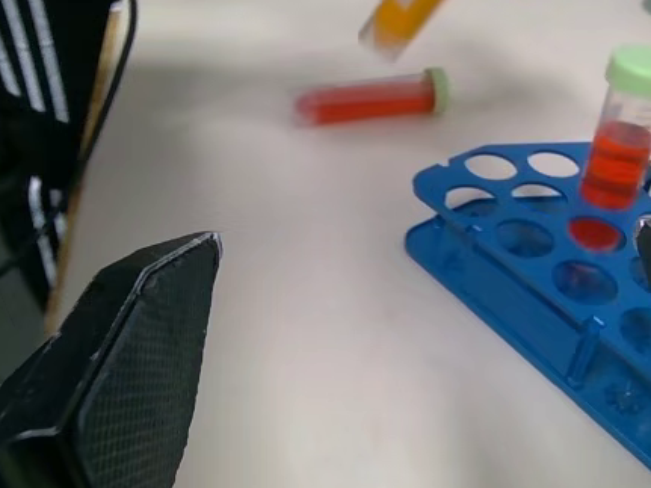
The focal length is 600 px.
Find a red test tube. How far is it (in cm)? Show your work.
Location: (370, 98)
Edge pixels: (297, 113), (444, 89)
Size in the image = sqrt((444 - 297)^2 + (113 - 89)^2) = 149 px
Actual size ≈ 10.6 cm
Distance from the camera = focal length * actual size / size in the image = 600 * 10.6 / 149 = 42.7 cm
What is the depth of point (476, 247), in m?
0.269
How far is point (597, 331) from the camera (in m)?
0.225
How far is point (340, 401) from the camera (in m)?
0.244
